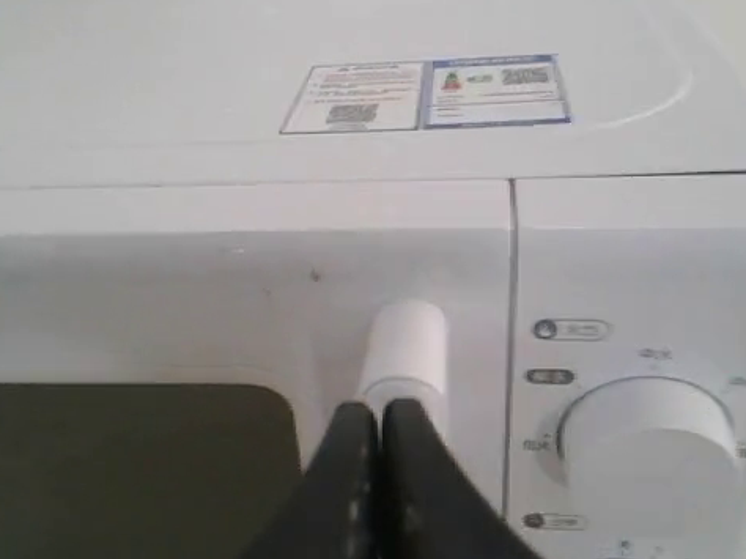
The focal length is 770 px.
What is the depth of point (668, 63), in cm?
29.2
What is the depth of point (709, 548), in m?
0.25
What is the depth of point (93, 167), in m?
0.25
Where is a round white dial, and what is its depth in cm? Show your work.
Position in the image: (646, 446)
Edge pixels: (562, 457), (735, 457)
Span in the image = 735 - 562 = 173 px
Actual span: about 4.5 cm
Distance from the camera = focal length * actual span / span in the image = 770 * 4.5 / 173 = 20.0 cm
